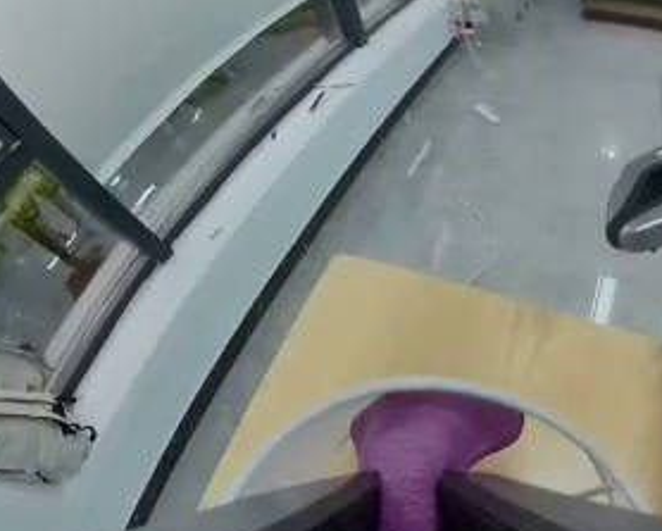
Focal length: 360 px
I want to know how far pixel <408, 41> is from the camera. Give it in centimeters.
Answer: ~197.5 centimeters
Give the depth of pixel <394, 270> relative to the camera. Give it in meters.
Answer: ~0.573 meters
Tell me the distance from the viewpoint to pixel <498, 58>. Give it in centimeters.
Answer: ~217.7 centimeters
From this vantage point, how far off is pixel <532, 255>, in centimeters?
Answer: ~128.2 centimeters
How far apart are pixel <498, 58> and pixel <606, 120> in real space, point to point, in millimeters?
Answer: ~978 millimeters
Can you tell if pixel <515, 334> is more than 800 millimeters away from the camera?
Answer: No
